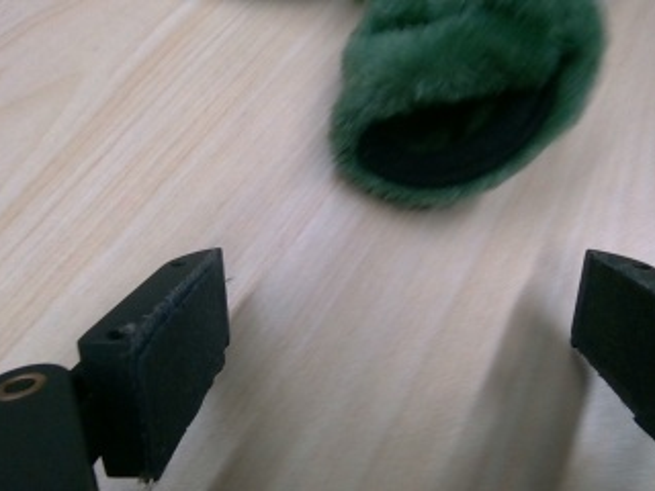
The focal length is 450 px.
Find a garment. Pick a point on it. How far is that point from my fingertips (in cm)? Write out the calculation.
Where the fingertips would meet: pixel (400, 275), depth ≈ 11.4 cm
Garment: pixel (461, 101), depth ≈ 10.8 cm
Forward = object depth - fingertip depth = 10.8 - 11.4 = -0.6 cm
Right of the fingertips ≈ 1.5 cm
Down from the fingertips ≈ -4.3 cm
Straight-line distance = √(forward² + right² + down²) = √((-0.6)² + 1.5² + (-4.3)²) = 4.6 cm
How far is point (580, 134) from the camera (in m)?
0.13
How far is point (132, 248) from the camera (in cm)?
11.3
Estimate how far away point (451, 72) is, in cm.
10.3
